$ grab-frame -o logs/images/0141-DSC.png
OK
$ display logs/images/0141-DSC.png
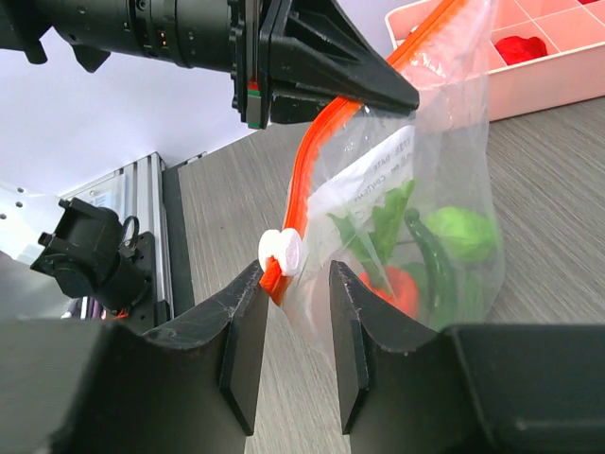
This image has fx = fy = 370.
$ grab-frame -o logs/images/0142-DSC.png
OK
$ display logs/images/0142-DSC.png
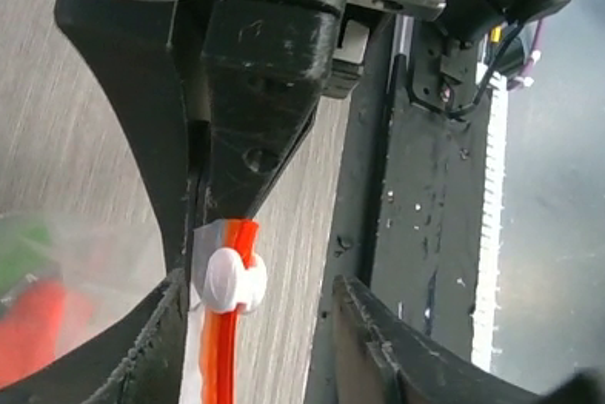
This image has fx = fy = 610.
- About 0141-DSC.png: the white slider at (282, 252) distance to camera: 15.4 centimeters
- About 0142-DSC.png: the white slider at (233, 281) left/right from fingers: 0.7 centimeters to the left
